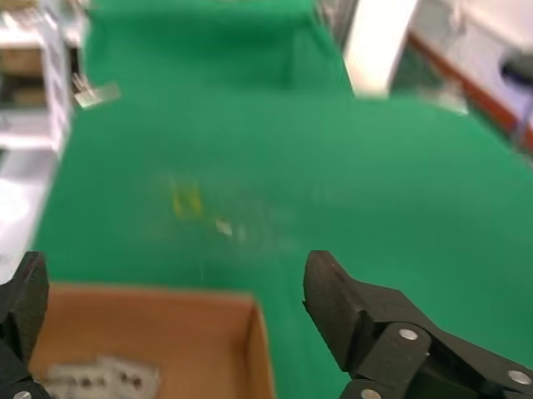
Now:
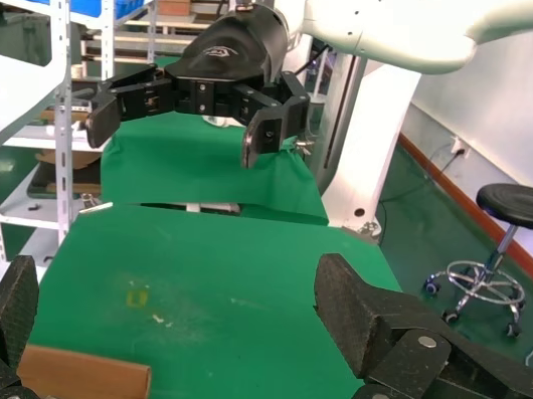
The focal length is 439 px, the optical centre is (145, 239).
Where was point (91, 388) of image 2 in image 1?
[161, 338]
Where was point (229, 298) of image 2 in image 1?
[311, 192]
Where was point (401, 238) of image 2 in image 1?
hidden
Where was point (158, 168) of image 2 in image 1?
[153, 54]
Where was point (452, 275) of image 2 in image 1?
hidden
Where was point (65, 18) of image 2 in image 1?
out of view
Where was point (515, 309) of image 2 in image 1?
hidden
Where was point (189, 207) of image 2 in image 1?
hidden
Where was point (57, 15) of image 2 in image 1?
out of view
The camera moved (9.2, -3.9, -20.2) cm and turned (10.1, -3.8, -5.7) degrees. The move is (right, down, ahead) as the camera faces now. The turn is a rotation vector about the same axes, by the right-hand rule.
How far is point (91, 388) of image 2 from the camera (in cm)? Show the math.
Same point in image 1: (161, 338)
Lens distortion: small
Corrected for the turn = (161, 338) rotated by (-10.1, 3.8, 5.7) degrees = (178, 427)
Shift in x = 178 - 91 = 87 px
Pixels from centre = 178 - 145 = 33 px
Depth = (focal length * move right - pixels from centre * move ahead) / shift = (439 * 9.2 - 33 * (-20.2)) / 87 = (4038.8 - (-666.6)) / 87 = 4705.4 / 87 = 54.1 cm
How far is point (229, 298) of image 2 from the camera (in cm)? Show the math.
Same point in image 1: (311, 192)
Lens distortion: small
Corrected for the turn = (311, 192) rotated by (-10.1, 3.8, 5.7) degrees = (345, 288)
Shift in x = 345 - 229 = 116 px
Pixels from centre = 345 - 145 = 200 px
Depth = (focal length * move right - pixels from centre * move ahead) / shift = (439 * 9.2 - 200 * (-20.2)) / 116 = (4038.8 - (-4040)) / 116 = 8078.8 / 116 = 69.6 cm
